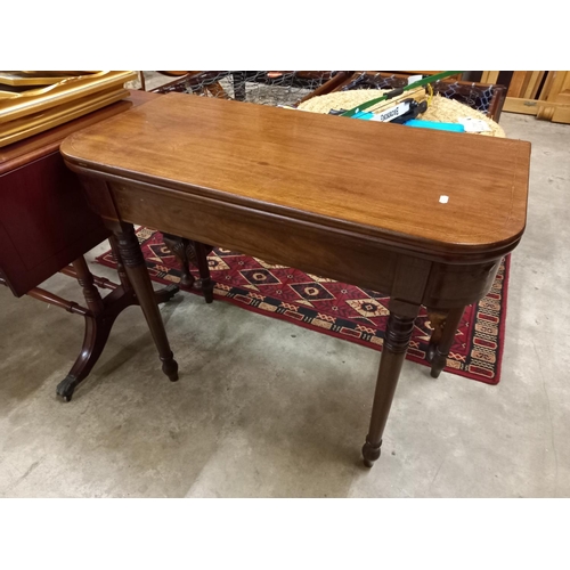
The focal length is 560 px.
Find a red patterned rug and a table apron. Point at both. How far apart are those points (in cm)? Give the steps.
Red patterned rug: at (340, 307), depth: about 189.8 cm
Table apron: at (293, 242), depth: about 106.0 cm
Gap in the image plane: about 23.2 cm
Depth gap = 189.8 - 106.0 = 83.8 cm
Straight-line distance = sqrt(gap in the image plane^2 + depth gap^2) = sqrt(23.2^2 + 83.8^2) = 87.0 cm
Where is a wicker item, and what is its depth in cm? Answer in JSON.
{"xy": [433, 112], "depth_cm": 193.1}
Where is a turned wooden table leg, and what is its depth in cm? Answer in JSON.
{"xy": [144, 292], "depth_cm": 143.2}
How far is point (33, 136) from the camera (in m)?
1.253
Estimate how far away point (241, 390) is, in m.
1.641
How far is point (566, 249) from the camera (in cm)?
215.5
